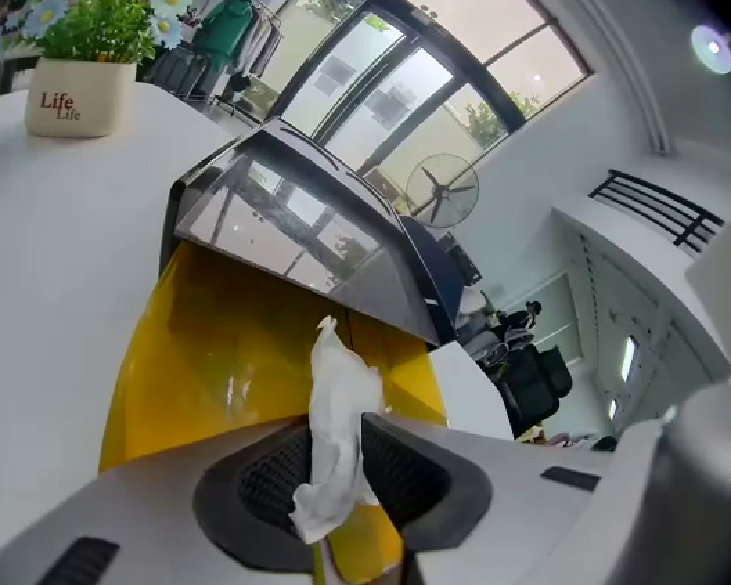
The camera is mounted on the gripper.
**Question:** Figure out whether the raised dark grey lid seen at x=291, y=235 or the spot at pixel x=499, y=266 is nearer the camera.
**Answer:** That's the raised dark grey lid seen at x=291, y=235.

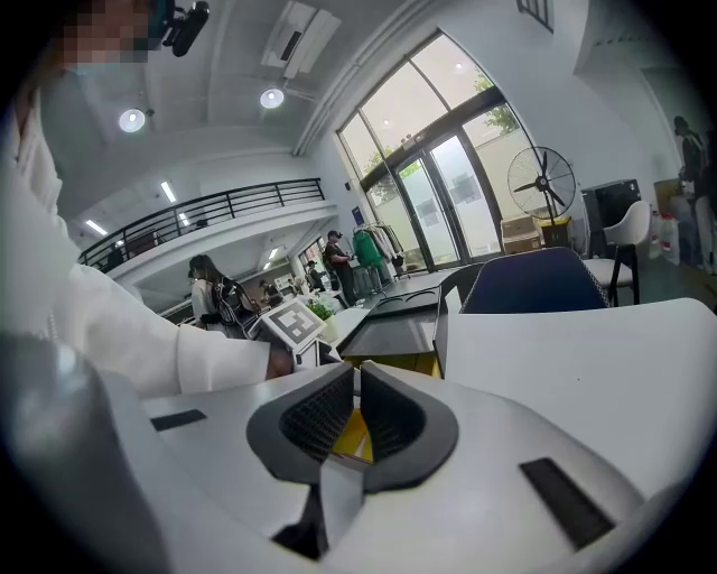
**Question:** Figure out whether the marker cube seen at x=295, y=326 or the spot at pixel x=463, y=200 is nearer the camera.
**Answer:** That's the marker cube seen at x=295, y=326.

